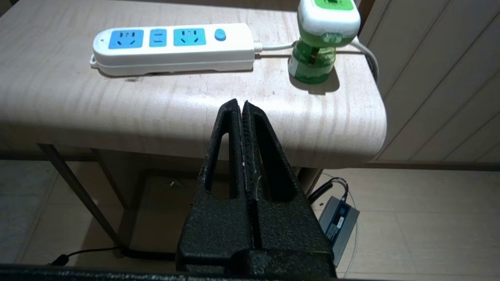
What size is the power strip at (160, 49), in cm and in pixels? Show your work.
Physical span ≈ 16.7 cm
Edges: (94, 53), (254, 45)
Apparent span = √((254 - 94)² + (53 - 45)²) = 160 px
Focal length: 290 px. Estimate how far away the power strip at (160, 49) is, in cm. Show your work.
Distance from the camera = focal length × physical span / apparent span = 290 × 16.7 / 160 = 30.3 cm
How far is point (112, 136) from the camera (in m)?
0.318
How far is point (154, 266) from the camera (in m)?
0.911
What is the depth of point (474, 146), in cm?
98.1
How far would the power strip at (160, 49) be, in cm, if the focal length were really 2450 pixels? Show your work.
Distance from the camera = focal length × physical span / apparent span = 2450 × 16.7 / 160 = 255.7 cm
